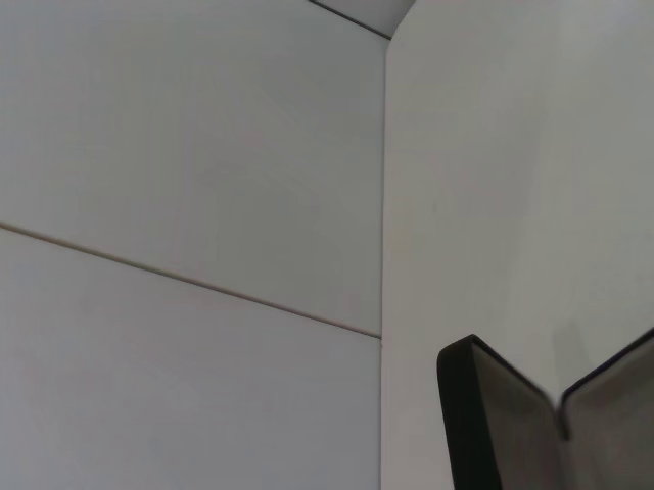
1. Determine whether the spot at (569, 102) or the spot at (151, 237) is closer to the camera. Answer in a sentence.
The spot at (569, 102) and the spot at (151, 237) differ in depth, and the closer of them is the spot at (569, 102).
2. How far back from the lens is the spot at (632, 141)? In mm, please. Answer in a sentence.
The spot at (632, 141) has a depth from the camera of 288mm.
3. Taking depth into account, what's the distance between the spot at (362, 172) and the spot at (569, 102)? In mm, please. Answer in a sentence.
The real-world distance between the spot at (362, 172) and the spot at (569, 102) is approximately 219mm.
4. Tell me how far into the scene the spot at (362, 172) sits, measured from the camera. In mm, please. Answer in a sentence.
The spot at (362, 172) lies at roughly 536mm from the camera.
5. Order the spot at (147, 87) and the spot at (259, 475) by distance to the camera: which is closest? Answer in a sentence.
Of the two, the spot at (147, 87) and the spot at (259, 475), the one nearest the camera is the spot at (259, 475).
6. From the camera, how far is the spot at (329, 176)? In mm, please. Answer in a sentence.
The camera is separated from the spot at (329, 176) by 517mm.
7. Not the pixel distance, the real one: how far is the spot at (147, 87) from the spot at (329, 176)? In mm, please. Answer in a sentence.
The actual distance between the spot at (147, 87) and the spot at (329, 176) is close to 159mm.
